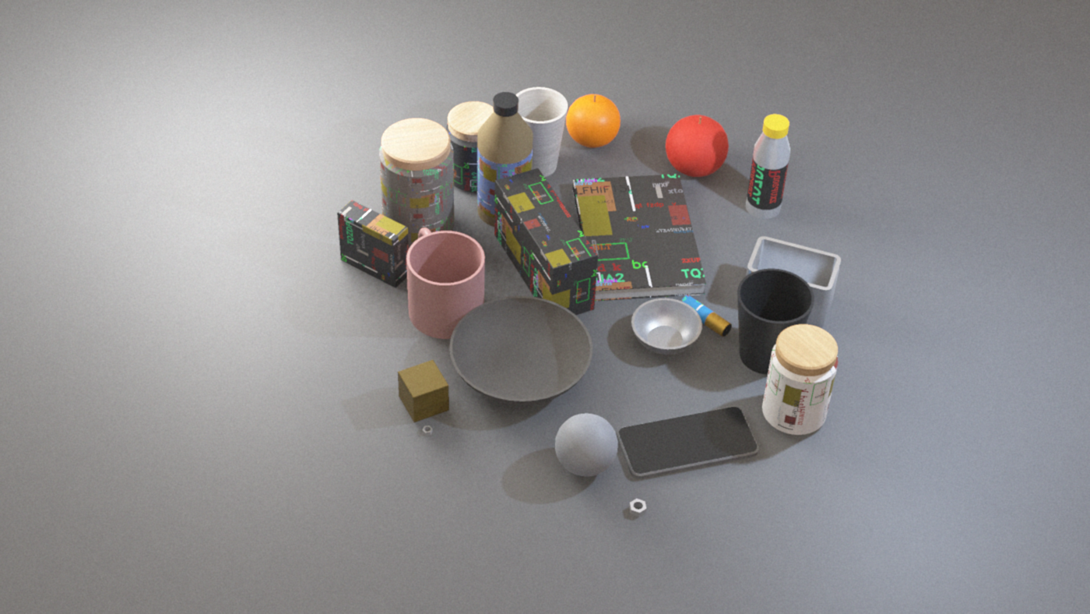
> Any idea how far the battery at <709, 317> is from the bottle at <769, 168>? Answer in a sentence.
It's about 0.7 feet.
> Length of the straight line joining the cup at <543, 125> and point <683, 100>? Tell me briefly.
Around 0.9 feet.
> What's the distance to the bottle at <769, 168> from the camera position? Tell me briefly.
Looks like 6.9 feet.
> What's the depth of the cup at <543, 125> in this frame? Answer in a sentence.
That's 7.0 feet.
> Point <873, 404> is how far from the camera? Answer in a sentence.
I'd say 6.4 feet.
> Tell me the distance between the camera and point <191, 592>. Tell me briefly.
Roughly 5.8 feet.
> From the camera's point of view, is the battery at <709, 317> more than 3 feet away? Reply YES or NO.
YES
